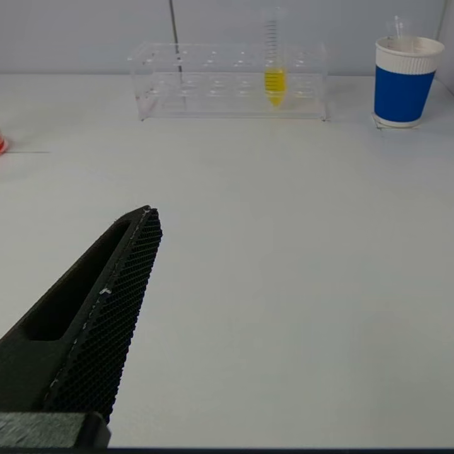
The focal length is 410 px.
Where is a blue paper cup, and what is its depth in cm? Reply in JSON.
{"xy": [408, 54], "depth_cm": 44.1}
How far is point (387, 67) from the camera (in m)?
0.459
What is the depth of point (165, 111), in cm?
52.4
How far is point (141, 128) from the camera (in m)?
0.497
